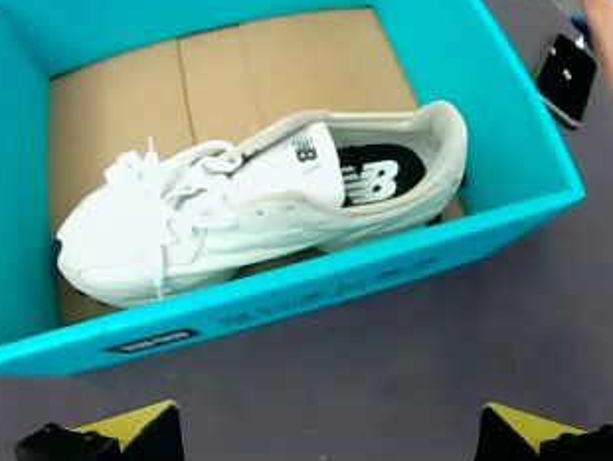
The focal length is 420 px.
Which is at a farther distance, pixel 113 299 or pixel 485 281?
pixel 485 281

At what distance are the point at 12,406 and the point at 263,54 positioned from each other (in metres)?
0.40

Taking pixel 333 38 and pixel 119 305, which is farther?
pixel 333 38

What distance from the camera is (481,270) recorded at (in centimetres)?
33.3

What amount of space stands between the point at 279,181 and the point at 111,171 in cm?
12.0

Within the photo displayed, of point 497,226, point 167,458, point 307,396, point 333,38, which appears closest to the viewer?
point 167,458

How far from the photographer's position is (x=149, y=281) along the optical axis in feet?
0.80

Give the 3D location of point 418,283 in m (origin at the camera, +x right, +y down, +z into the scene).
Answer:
(0.090, 0.043, 0.326)

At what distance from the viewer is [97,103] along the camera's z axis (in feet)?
1.16

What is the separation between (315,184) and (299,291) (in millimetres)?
60

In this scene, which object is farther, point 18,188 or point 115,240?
point 18,188

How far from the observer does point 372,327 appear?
31.3cm

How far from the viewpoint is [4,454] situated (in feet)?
0.84

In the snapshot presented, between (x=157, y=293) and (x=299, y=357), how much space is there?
11.7cm

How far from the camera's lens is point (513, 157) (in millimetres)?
261

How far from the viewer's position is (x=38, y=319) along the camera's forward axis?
257mm

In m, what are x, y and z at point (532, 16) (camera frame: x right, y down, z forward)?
(0.301, -0.299, 0.454)

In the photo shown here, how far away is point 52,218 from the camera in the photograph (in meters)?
0.32

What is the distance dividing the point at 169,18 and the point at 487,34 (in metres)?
0.29

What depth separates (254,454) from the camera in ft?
0.91

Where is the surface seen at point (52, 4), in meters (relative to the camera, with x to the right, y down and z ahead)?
(-0.224, -0.200, 0.276)

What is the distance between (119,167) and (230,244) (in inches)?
3.84

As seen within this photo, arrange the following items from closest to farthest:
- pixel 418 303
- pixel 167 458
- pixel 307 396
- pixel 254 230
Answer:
pixel 167 458 → pixel 254 230 → pixel 307 396 → pixel 418 303
